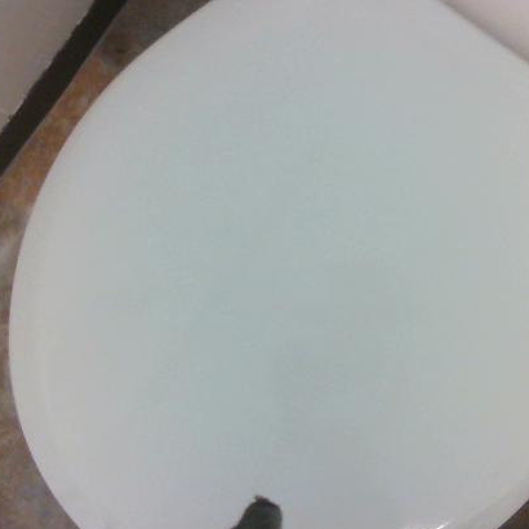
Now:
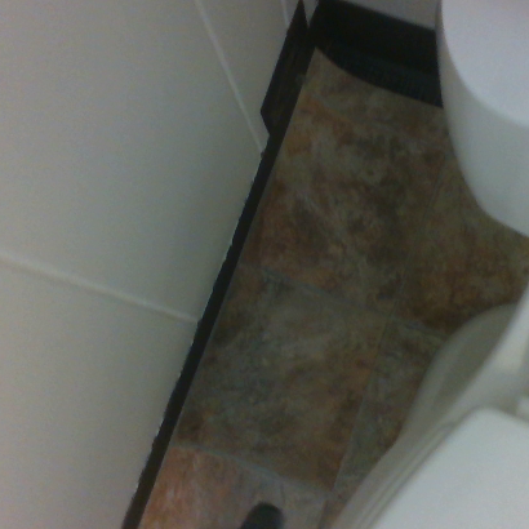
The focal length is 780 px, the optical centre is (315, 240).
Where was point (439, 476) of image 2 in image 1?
out of view
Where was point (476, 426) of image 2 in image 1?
out of view
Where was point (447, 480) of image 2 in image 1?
out of view
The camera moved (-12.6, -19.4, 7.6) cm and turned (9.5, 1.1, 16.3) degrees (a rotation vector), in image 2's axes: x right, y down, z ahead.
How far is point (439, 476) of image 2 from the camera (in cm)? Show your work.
Same point in image 1: out of view, so can't triangulate
Depth by eye ≈ 41.8 cm
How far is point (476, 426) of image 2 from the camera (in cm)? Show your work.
Same point in image 1: out of view, so can't triangulate
Depth by eye ≈ 42.4 cm
